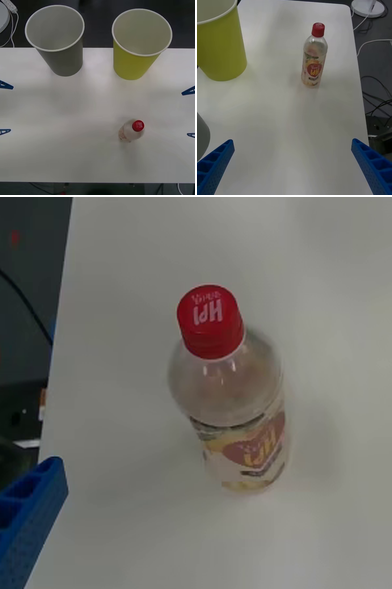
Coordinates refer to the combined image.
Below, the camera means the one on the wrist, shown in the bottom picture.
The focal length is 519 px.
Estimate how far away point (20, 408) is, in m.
1.072
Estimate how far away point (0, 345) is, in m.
1.429
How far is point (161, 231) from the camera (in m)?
0.567
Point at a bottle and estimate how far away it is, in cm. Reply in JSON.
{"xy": [237, 405], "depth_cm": 28.0}
